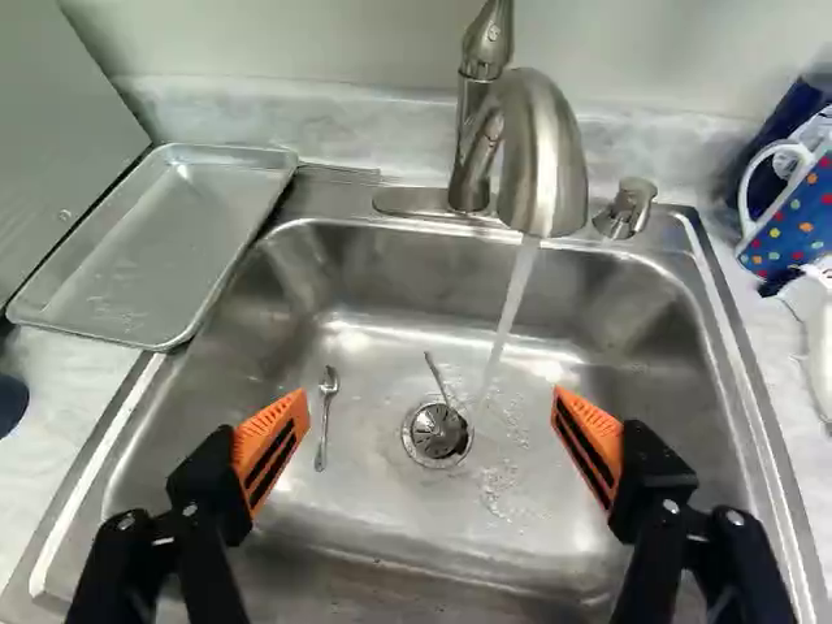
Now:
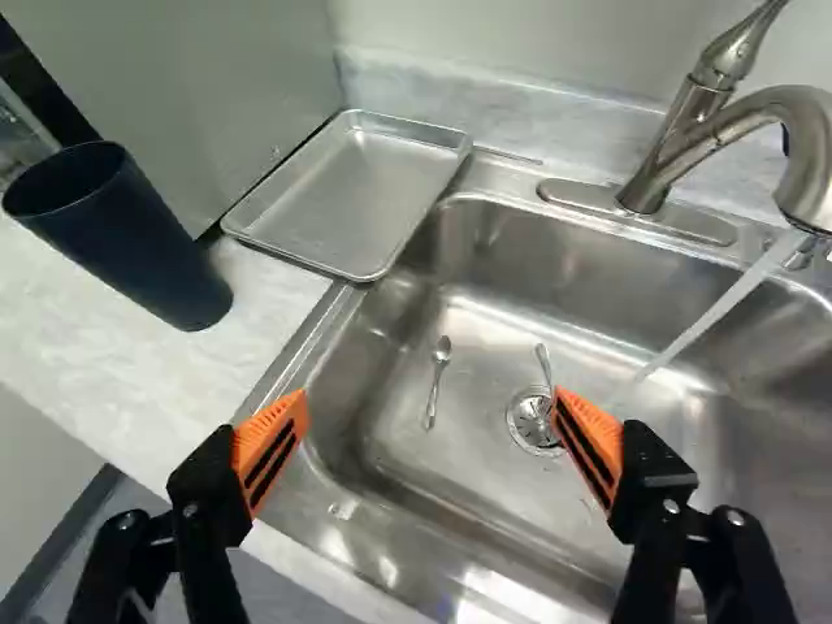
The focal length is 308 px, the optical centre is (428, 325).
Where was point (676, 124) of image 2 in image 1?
[466, 120]
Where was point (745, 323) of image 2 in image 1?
[593, 296]
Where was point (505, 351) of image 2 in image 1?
[392, 367]
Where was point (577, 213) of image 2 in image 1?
[412, 221]
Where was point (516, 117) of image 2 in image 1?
[337, 129]
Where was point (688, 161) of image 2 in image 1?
[481, 158]
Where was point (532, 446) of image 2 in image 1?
[432, 459]
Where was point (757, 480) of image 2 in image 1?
hidden
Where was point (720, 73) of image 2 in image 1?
[484, 63]
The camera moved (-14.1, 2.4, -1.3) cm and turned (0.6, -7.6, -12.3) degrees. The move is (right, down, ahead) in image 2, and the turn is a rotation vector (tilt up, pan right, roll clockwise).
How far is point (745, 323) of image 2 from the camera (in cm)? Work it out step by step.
Same point in image 1: (593, 296)
Lens distortion: too large to triangulate
Estimated depth ≈ 40.6 cm
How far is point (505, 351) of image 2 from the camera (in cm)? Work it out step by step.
Same point in image 1: (392, 367)
Lens distortion: small
With the camera's turn undone = (392, 367) rotated by (-0.6, 7.6, 12.3) degrees = (424, 366)
Shift in x = 424 - 505 = -81 px
Pixels from centre = 424 - 428 = -4 px
Depth = (focal length · move right - pixels from centre · move ahead) / shift = (308 · (-14.1) - (-4) · (-1.3)) / (-81) = (-4342.8 - 5.2) / (-81) = -4348 / (-81) = 53.7 cm
